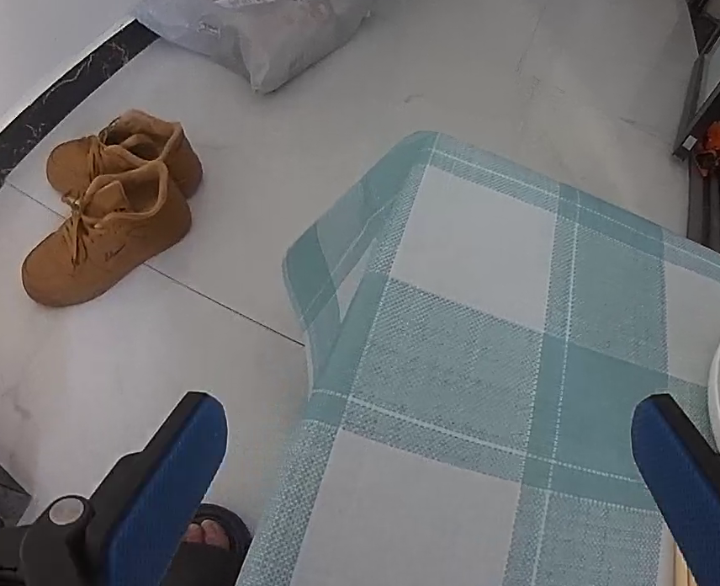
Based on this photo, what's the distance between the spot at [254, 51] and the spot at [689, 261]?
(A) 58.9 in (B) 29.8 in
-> B
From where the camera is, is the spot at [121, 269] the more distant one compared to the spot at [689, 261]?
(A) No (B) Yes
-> B
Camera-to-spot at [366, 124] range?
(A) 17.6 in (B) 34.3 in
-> B
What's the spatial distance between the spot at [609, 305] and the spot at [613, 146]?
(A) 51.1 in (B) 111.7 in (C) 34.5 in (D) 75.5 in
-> C
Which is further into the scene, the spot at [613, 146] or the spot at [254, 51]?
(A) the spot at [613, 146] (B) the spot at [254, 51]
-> A
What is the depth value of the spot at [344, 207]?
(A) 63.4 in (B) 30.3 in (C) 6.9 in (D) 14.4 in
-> D
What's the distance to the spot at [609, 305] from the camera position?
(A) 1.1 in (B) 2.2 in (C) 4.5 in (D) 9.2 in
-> D
